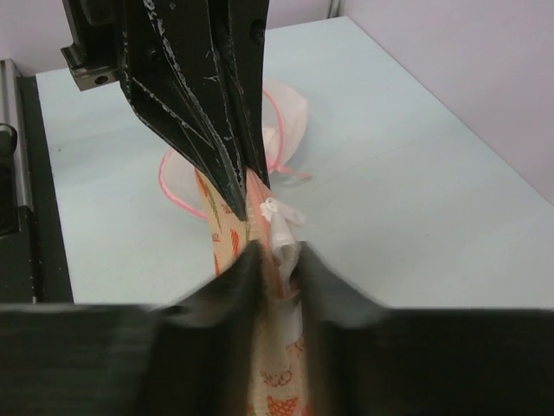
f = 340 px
<question>What is the Euclidean distance between the slider near <281, 227> and the spot at pixel <317, 79>? A rough figure will do. Tell me briefly.</question>
<answer>Straight line: 621 millimeters.</answer>
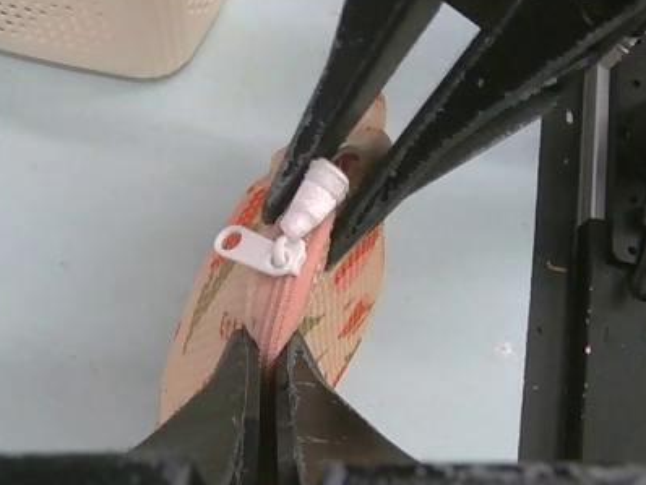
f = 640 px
<question>What is the Euclidean distance between the white zipper slider near <286, 257> and the spot at pixel <586, 169>? A rough figure will do. Tell me briefly.</question>
<answer>Straight line: 421 millimeters.</answer>
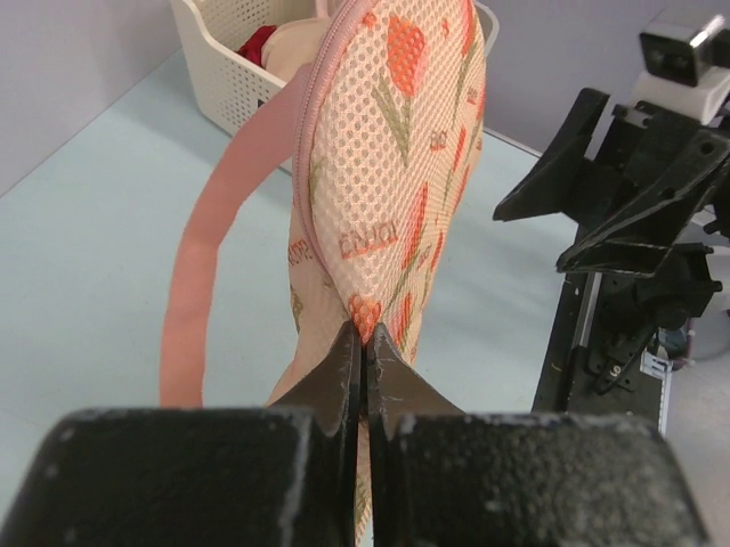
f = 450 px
<question>What is the Euclidean distance between the spot at pixel <268, 278> and the spot at pixel <23, 96>? A rough figure will do. Tell me briefly.</question>
<answer>Straight line: 352 millimeters.</answer>
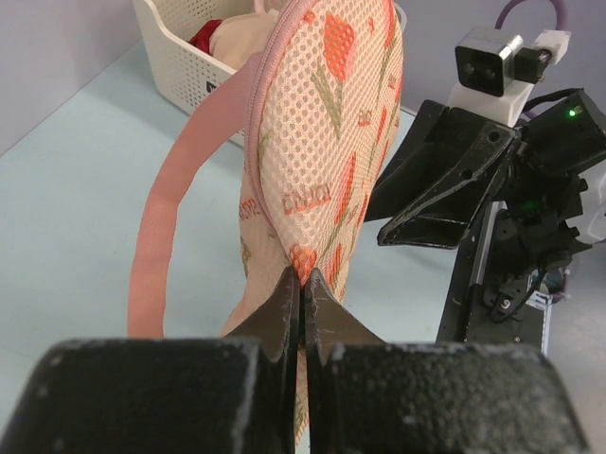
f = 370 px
<question>What is the Euclidean distance between the spot at pixel <464, 82> and the spot at pixel <82, 263>? A rough figure will do. Tell me briefly.</question>
<answer>Straight line: 504 millimeters.</answer>
